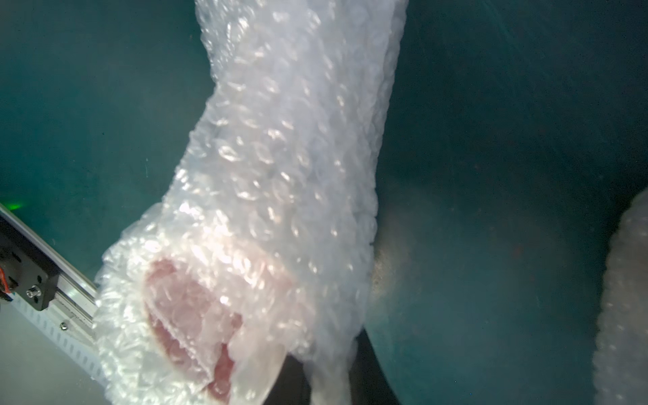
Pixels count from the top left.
The image puts the point at (115, 329) at a depth of 0.090 m.
The camera sees the point at (354, 365) at a depth of 0.066 m.
From the point at (443, 379) to the point at (502, 314) it is 0.064 m.
Of the point at (443, 379) and the point at (129, 291), the one with the larger depth is the point at (443, 379).
In this image, the depth of the point at (402, 100) is roughly 0.128 m.
